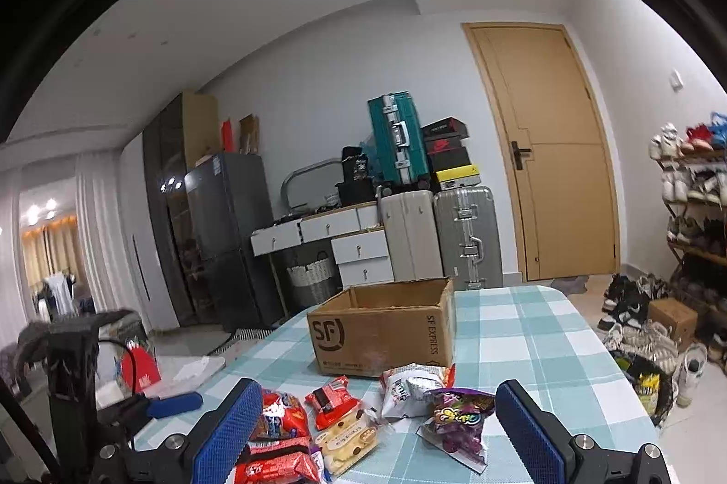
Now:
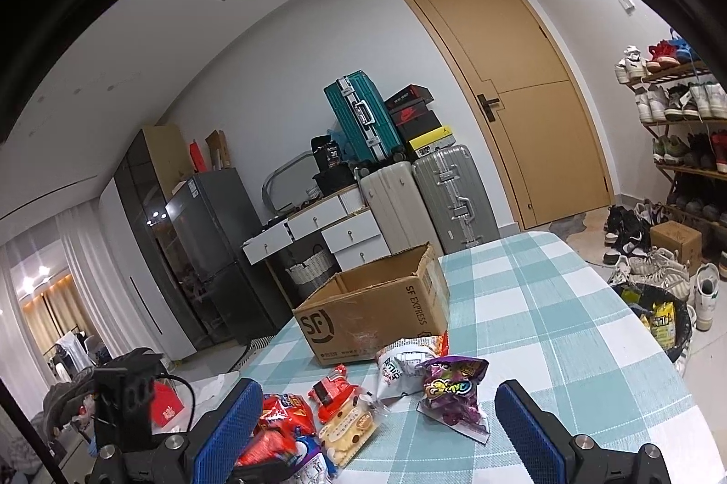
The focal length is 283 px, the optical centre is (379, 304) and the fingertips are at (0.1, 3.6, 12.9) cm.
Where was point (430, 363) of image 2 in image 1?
[441, 391]
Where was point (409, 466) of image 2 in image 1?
out of view
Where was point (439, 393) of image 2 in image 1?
[448, 421]
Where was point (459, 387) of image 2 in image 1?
[469, 418]
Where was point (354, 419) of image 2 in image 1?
[357, 432]
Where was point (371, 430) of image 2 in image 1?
[372, 445]
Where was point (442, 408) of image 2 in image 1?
[445, 435]
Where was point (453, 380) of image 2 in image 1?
[463, 411]
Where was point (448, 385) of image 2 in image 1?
[457, 414]
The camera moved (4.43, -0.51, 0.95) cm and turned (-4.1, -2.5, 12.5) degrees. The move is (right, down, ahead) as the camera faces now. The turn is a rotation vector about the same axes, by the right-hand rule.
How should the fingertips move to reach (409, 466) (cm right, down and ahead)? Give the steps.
Match in image 1: out of view, so can't triangulate
Estimated depth: about 24.0 cm
Right of the camera: about 3.0 cm
Down from the camera: about 15.7 cm
From the fingertips = (right, down, depth) - fingertips = (3.0, 15.7, 24.0) - (0.1, 3.6, 12.9) = (2.9, 12.1, 11.1) cm
Between the fingers? no
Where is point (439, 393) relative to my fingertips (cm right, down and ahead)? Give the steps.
Match in image 1: (448, 421)
Lens distortion: too large to triangulate
Estimated depth: about 24.6 cm
Right of the camera: about 5.6 cm
Down from the camera: about 8.2 cm
From the fingertips = (right, down, depth) - fingertips = (5.6, 8.2, 24.6) - (0.1, 3.6, 12.9) = (5.5, 4.6, 11.7) cm
Between the fingers? no
